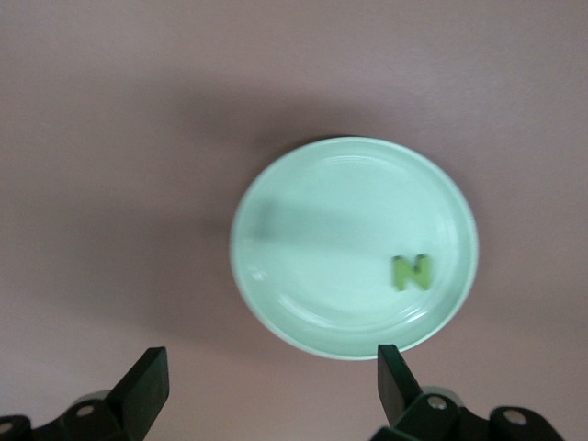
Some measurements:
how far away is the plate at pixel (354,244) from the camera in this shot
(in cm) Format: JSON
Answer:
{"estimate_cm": 31.1}
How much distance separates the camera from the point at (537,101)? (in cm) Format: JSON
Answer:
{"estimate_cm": 25.9}
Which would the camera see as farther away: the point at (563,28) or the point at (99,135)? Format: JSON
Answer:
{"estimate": "point at (99,135)"}
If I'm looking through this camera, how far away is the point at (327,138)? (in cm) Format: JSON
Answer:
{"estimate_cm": 29.0}
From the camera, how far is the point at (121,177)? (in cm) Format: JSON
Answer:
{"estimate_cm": 32.6}
